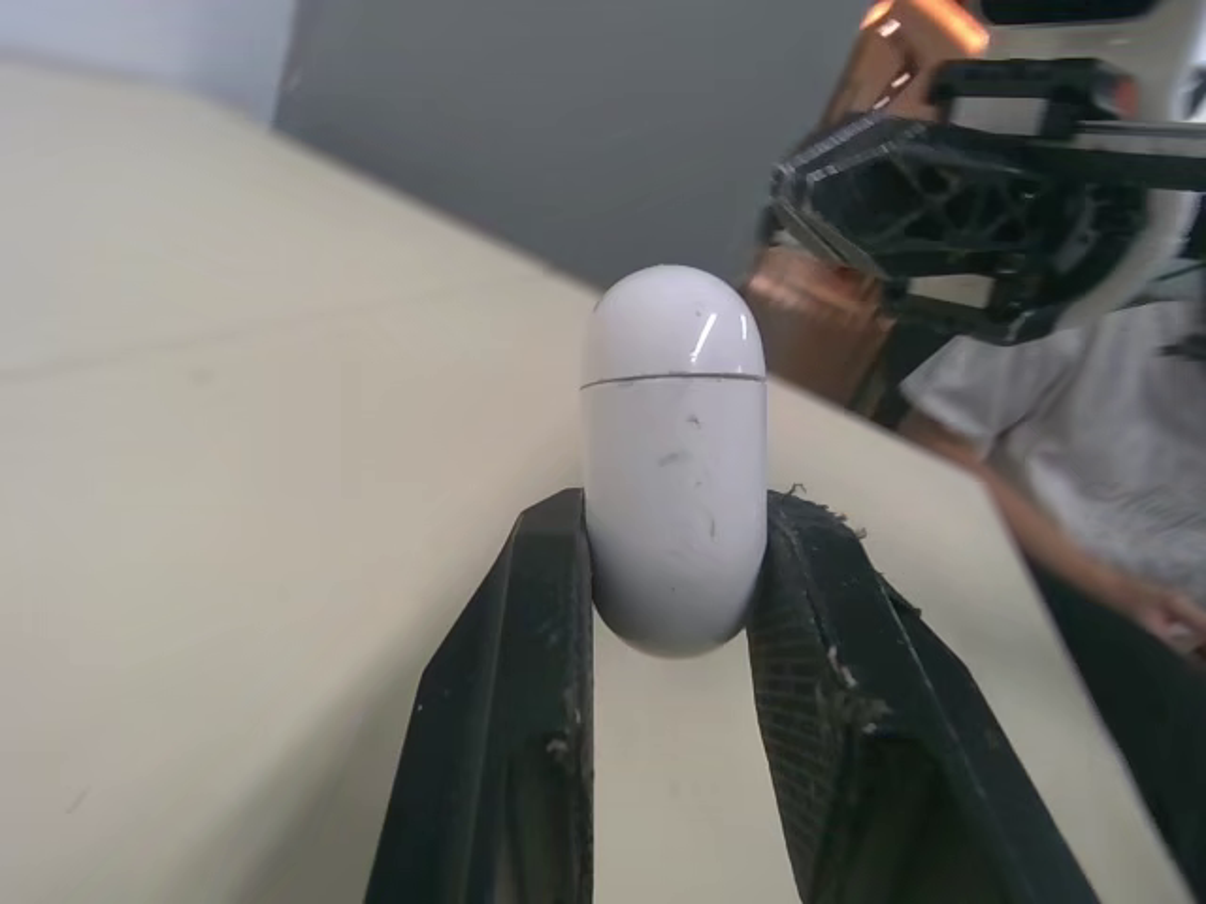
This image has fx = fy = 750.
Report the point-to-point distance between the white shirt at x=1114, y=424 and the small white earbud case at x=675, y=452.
106.7 cm
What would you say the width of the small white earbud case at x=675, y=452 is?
1.9 cm
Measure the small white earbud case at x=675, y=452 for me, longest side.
4.2 cm
